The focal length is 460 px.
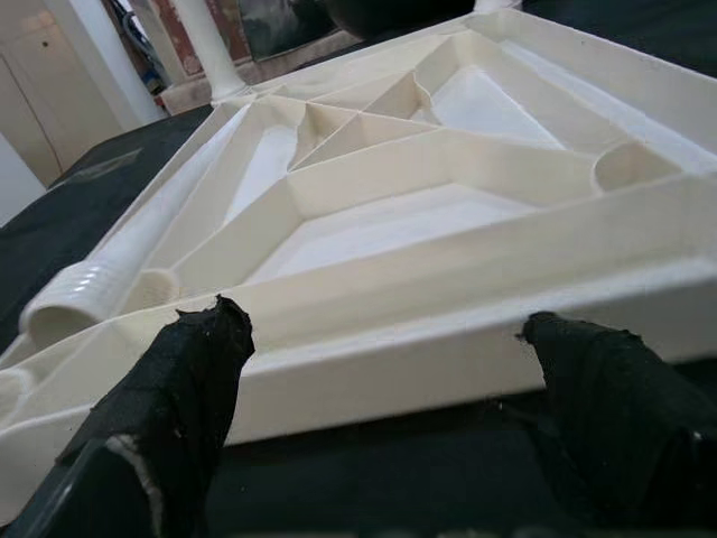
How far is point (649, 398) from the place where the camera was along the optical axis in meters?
0.065

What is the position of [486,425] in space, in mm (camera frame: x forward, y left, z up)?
(136, -37, -47)

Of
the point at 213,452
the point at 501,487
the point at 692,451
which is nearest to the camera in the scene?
the point at 692,451

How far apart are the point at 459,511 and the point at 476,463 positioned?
1.4 centimetres

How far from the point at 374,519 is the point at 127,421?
0.089 meters

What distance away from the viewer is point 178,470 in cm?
6.8

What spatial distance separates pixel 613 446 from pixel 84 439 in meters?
0.078

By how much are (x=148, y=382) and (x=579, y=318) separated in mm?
100

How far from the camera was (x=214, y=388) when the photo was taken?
8.3 cm

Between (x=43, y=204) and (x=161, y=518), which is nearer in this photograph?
(x=161, y=518)

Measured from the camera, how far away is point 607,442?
0.074 meters

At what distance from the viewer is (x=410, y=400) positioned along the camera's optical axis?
0.138 metres

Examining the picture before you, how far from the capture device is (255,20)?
3.054 feet

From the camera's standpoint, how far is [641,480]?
0.066 meters

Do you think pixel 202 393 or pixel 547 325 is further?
pixel 547 325

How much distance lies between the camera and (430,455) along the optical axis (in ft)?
0.441

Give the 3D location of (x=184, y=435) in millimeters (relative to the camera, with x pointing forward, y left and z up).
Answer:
(70, 27, -25)

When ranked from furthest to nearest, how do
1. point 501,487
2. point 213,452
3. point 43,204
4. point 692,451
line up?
point 43,204, point 501,487, point 213,452, point 692,451

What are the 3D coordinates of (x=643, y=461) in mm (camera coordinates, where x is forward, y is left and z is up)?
(66, -41, -28)

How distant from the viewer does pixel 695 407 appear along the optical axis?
62 mm

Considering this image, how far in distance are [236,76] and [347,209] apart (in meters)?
0.363

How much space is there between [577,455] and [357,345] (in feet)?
0.200
